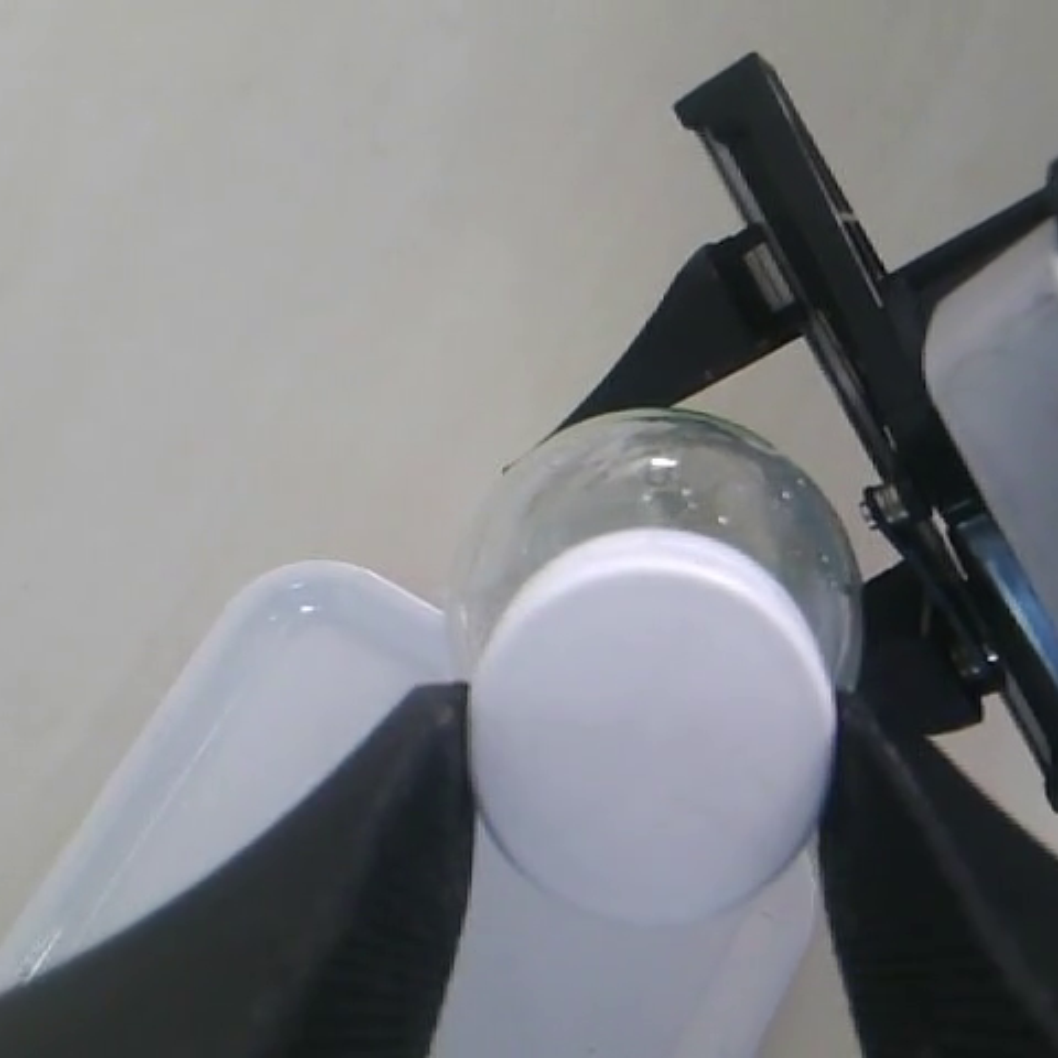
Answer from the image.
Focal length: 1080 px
- Which is farther away in this picture, the white bottle cap or the white tray? Return JSON.
- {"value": "white tray"}
- What's the white bottle cap's width? [m] Return JSON.
- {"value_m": 0.035}
